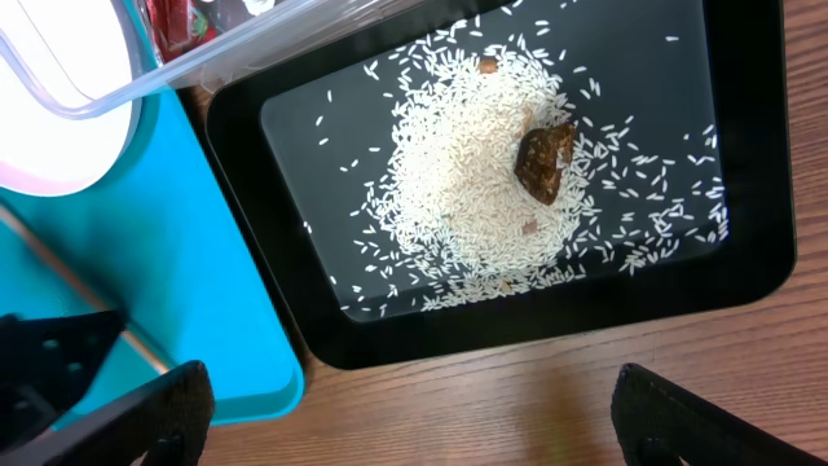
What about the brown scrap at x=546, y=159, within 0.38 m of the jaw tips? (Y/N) Y.
